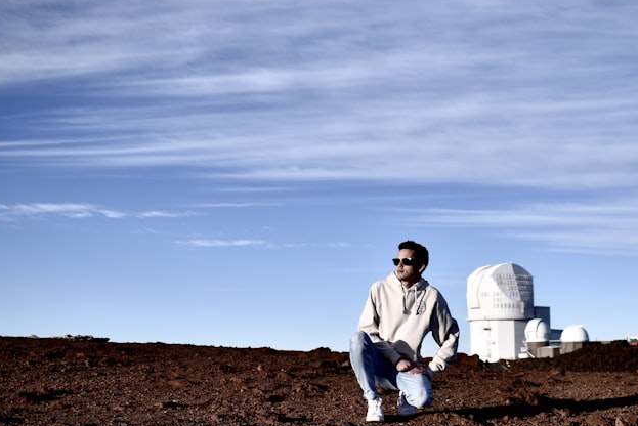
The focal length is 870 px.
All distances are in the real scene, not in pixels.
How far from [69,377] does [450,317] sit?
17.2 ft

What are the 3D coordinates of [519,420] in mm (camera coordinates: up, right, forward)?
(-2374, 2297, 9751)

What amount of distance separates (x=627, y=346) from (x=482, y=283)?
2098 cm

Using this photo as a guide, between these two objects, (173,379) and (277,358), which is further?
(277,358)

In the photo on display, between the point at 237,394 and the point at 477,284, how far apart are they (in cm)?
3420

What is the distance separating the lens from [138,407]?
9670 mm

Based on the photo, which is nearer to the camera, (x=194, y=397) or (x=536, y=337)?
(x=194, y=397)

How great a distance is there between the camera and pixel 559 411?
1029cm

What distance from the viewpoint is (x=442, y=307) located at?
30.7ft

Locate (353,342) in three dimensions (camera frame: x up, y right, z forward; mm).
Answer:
(-1379, 370, 9170)

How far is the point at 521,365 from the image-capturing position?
24640mm

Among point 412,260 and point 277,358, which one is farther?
point 277,358

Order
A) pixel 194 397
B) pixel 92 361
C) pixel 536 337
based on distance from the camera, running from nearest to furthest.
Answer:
1. pixel 194 397
2. pixel 92 361
3. pixel 536 337

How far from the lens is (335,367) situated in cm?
1361

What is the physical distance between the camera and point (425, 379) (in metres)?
9.21

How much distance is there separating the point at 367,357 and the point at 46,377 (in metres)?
4.66

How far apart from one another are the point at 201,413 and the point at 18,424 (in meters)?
1.86

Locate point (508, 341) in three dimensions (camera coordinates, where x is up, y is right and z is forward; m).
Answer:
(-6.29, 9.26, 41.88)

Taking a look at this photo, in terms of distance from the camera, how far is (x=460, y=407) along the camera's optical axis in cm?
1059

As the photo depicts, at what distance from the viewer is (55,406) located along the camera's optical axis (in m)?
9.60

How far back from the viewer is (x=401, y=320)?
9.34 metres

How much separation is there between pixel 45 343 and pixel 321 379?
539 cm

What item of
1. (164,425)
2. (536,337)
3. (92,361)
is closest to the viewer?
(164,425)
